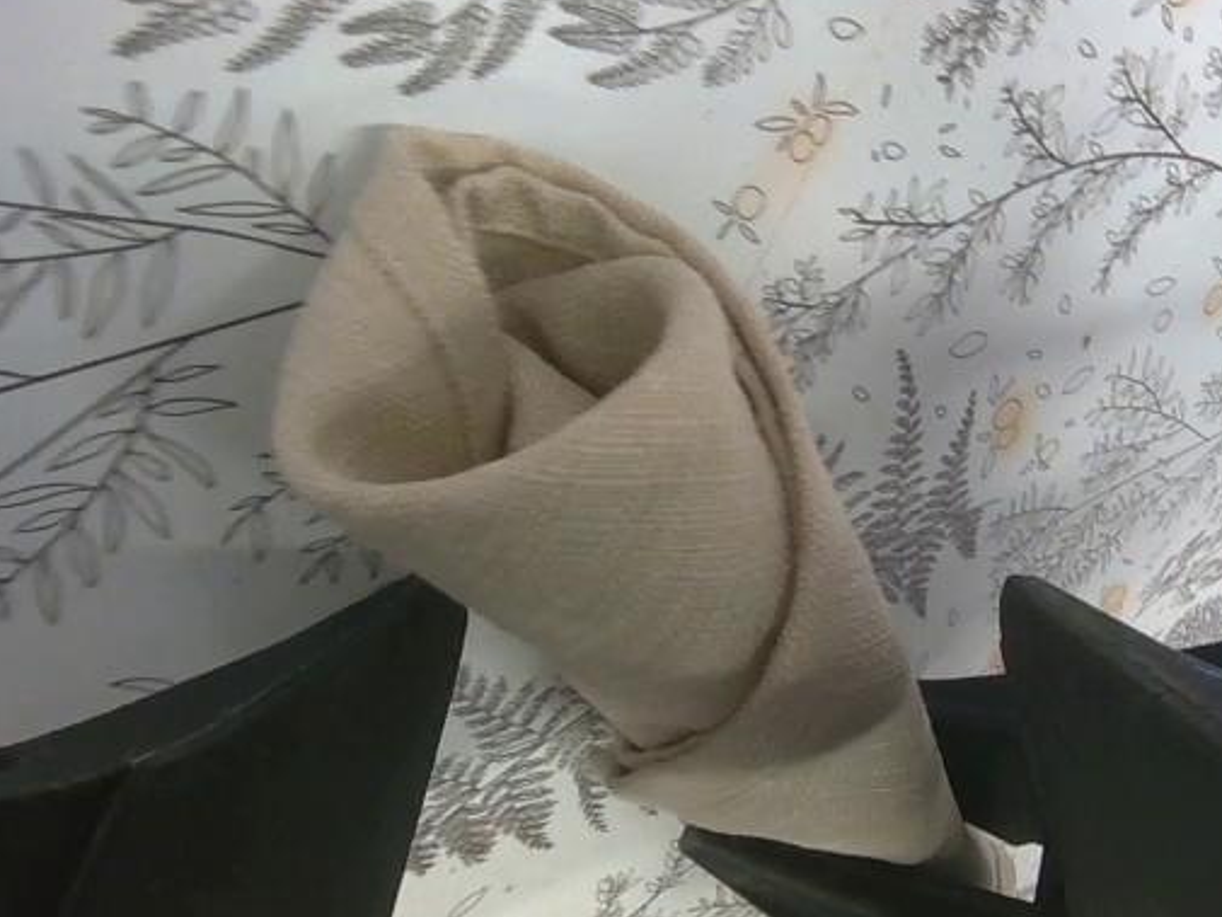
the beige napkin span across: 46 mm
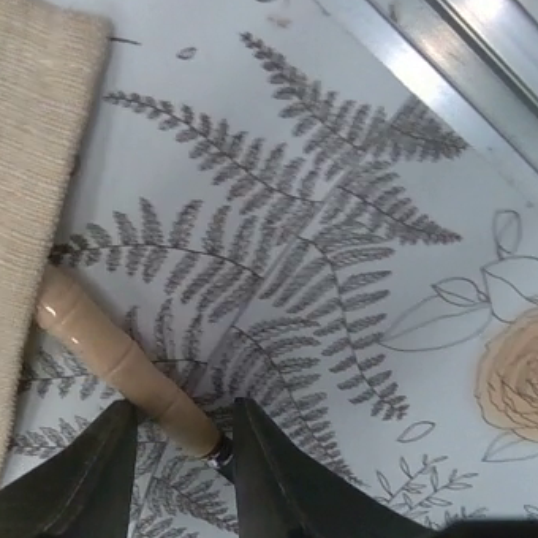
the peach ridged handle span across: 11 mm
